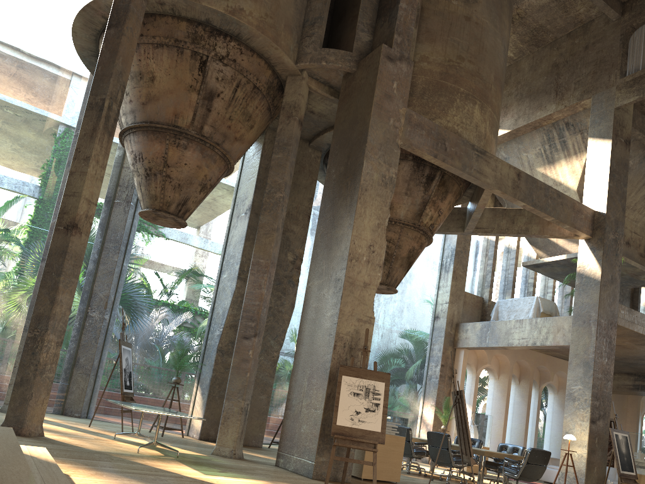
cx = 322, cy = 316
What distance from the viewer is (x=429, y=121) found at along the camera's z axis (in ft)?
32.8

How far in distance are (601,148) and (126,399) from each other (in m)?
11.6

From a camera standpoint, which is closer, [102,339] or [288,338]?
[102,339]

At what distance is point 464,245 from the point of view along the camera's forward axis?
1637 centimetres

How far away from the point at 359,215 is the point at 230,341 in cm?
419

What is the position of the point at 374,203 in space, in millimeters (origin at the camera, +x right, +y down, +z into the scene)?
(763, -1667, 8124)

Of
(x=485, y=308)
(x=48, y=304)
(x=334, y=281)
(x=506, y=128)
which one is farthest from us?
(x=485, y=308)

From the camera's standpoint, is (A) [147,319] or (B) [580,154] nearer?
(B) [580,154]

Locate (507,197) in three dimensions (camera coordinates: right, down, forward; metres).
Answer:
(3.71, -2.39, 11.12)

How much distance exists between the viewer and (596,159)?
12.8 meters

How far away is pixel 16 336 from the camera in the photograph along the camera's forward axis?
132 ft

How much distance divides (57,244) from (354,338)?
4.16 meters

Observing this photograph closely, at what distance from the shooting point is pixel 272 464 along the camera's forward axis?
8.30 metres

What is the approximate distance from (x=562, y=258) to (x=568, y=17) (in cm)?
612

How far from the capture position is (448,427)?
50.8ft

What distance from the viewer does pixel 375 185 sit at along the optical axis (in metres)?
8.15

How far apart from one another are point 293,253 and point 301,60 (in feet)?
12.2

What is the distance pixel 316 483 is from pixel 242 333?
8.85 ft

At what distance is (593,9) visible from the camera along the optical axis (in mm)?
13557

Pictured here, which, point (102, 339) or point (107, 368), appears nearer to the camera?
point (102, 339)

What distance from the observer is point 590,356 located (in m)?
11.8

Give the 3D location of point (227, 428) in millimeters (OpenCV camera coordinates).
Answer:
(-1439, 1678, 8345)

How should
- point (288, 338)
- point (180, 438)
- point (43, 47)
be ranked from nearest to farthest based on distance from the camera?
point (180, 438), point (43, 47), point (288, 338)
